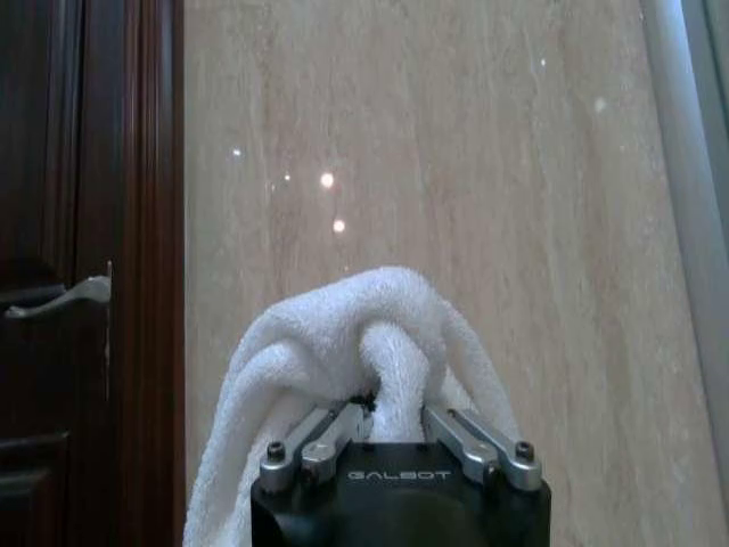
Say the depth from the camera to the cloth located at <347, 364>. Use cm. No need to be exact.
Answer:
19
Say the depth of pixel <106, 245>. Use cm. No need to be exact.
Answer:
45
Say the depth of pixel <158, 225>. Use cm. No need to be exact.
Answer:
34
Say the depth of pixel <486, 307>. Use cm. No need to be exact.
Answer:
34
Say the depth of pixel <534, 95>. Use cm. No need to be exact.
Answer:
36
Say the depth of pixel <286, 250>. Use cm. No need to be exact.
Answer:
35
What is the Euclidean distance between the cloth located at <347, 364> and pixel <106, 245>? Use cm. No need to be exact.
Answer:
42
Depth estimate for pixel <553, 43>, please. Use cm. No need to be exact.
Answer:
37
